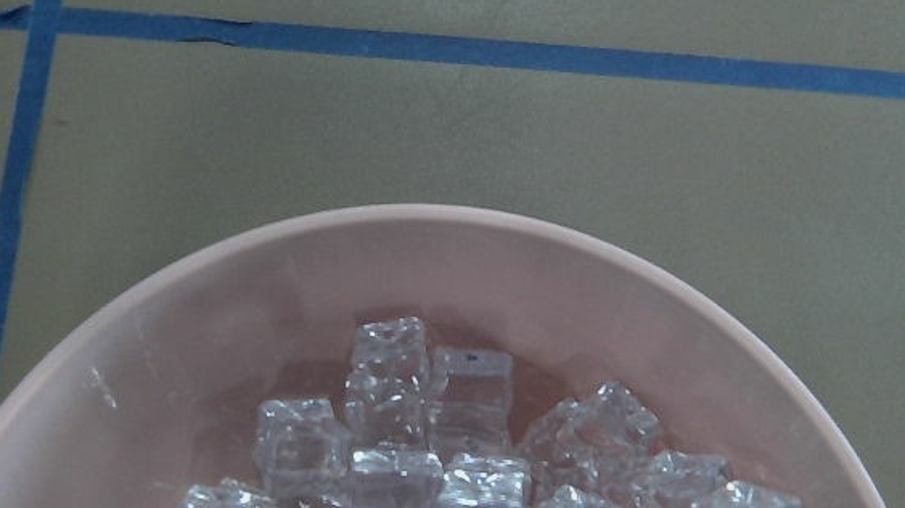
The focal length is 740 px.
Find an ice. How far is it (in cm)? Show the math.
Position in the image: (301, 452)
Endpoints: (303, 399), (303, 495)
Size in pixels = 495 - 399 = 96 px
True size ≈ 2.7 cm
Distance from the camera = focal length · true size / size in pixels = 740 · 2.7 / 96 = 20.8 cm
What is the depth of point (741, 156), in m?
0.264
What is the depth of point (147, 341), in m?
0.161
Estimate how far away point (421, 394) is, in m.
0.209
